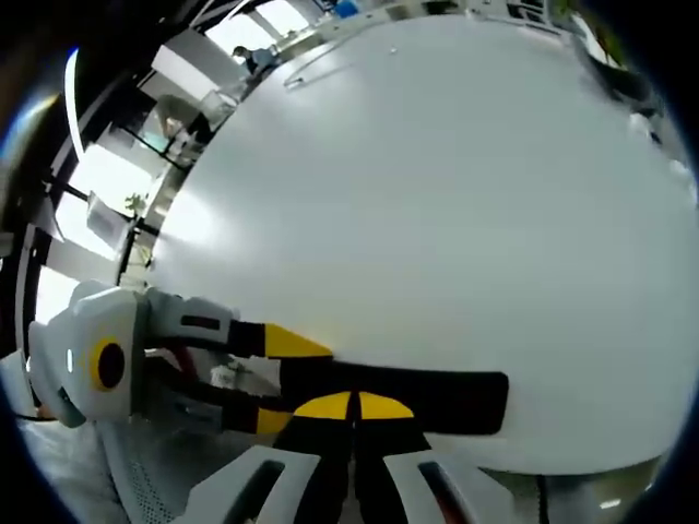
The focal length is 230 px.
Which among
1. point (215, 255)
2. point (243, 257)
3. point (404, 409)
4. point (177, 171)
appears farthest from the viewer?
point (177, 171)

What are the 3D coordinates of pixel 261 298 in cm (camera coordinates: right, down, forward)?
(-8.7, 1.6, 21.3)

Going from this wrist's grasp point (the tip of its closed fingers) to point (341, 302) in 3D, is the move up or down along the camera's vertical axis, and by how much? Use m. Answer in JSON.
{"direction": "up", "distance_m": 0.040}

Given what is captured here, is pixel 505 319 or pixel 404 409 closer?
pixel 404 409

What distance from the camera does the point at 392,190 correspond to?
0.591 feet

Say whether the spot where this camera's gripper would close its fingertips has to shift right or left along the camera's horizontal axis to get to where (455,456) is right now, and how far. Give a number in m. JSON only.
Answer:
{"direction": "right", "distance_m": 0.051}

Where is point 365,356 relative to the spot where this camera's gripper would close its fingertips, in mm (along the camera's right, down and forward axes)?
(-2, -6, 21)

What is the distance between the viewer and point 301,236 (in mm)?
212

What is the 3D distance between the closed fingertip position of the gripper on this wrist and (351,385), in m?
0.016

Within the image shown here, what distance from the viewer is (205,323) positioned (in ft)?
0.393

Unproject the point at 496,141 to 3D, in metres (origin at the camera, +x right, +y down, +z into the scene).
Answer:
(0.128, -0.125, 0.146)

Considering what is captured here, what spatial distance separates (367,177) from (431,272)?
4.37 inches

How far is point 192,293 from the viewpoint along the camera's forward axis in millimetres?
297

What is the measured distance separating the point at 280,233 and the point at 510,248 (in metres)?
0.209

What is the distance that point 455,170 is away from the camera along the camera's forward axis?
0.157 metres

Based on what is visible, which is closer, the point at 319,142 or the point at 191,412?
the point at 191,412

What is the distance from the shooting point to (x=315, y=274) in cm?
19.0

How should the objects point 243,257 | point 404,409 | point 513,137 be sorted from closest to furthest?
point 404,409, point 513,137, point 243,257

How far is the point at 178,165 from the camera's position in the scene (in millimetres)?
1442

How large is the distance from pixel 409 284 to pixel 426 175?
95 millimetres

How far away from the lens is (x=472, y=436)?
3.89 inches

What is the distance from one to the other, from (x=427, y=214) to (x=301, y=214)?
12.5 centimetres

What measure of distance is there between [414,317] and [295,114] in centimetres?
41.1

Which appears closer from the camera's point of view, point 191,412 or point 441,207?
point 191,412

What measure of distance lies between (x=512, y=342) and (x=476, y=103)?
9.46 inches

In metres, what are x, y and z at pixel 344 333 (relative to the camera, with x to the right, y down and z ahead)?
(-0.005, 0.036, 0.161)

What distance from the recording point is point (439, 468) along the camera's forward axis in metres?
0.046
